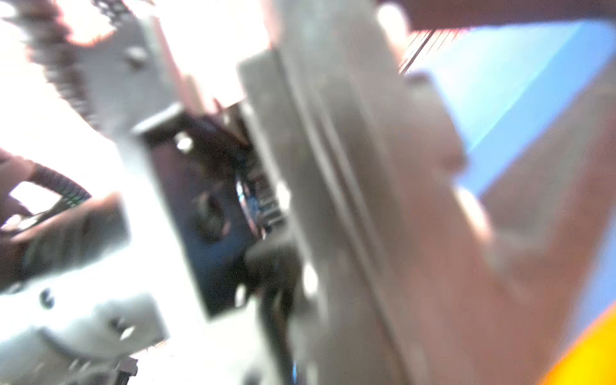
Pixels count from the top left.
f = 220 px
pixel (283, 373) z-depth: 39 millimeters.
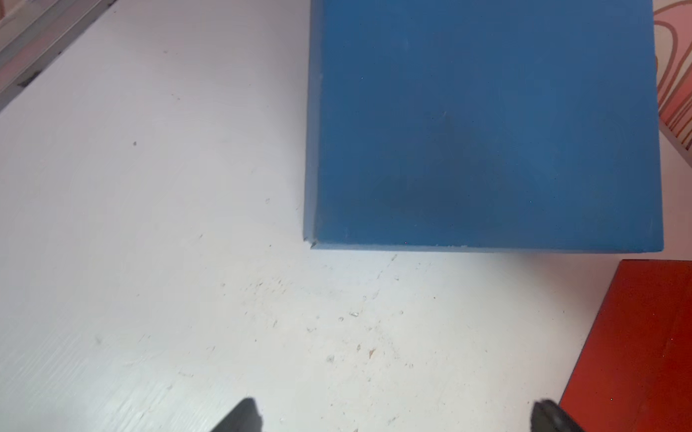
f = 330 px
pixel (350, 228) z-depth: 178 millimeters.
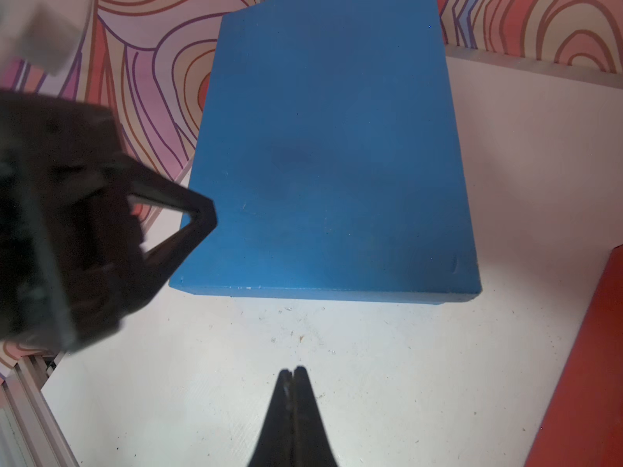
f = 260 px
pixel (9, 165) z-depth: 68 millimeters.
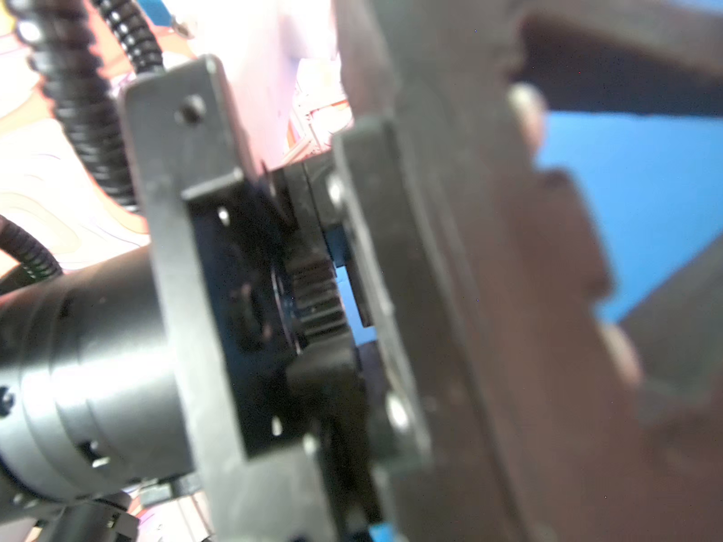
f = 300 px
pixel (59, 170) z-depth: 455 millimeters.
